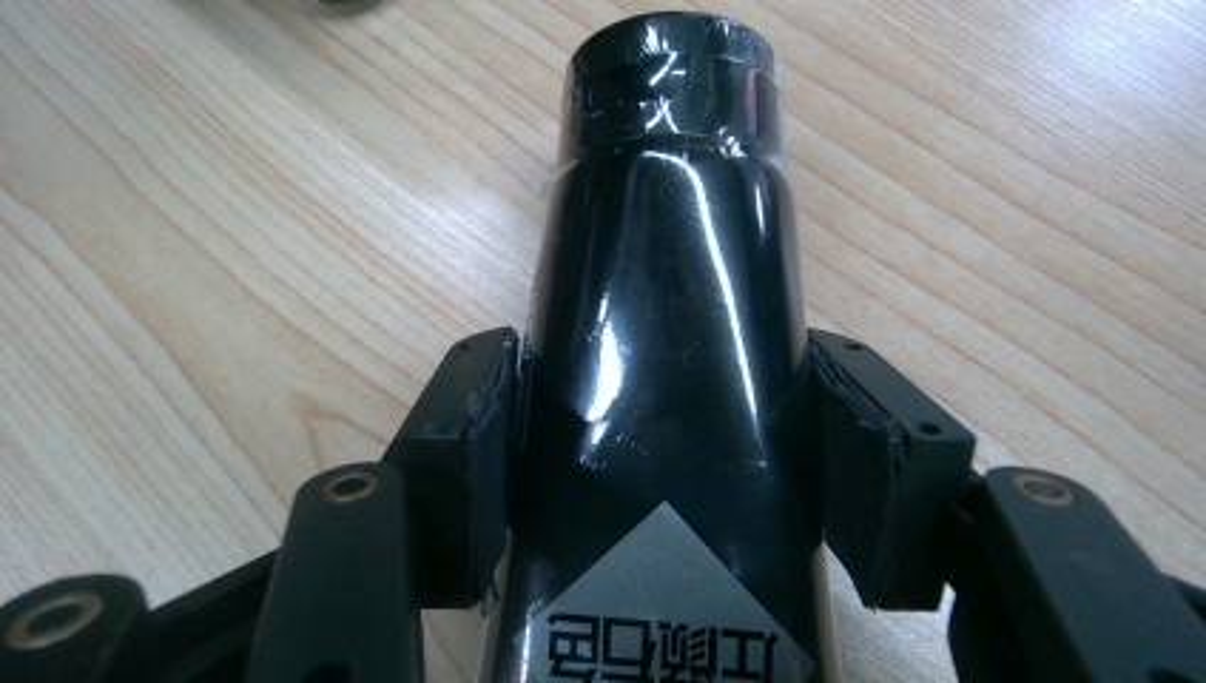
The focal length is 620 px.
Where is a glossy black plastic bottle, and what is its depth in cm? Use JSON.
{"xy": [664, 425], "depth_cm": 7.5}
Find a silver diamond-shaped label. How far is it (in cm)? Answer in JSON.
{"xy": [658, 618], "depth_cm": 7.0}
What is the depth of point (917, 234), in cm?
12.3
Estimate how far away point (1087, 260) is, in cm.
12.0
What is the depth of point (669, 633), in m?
0.070
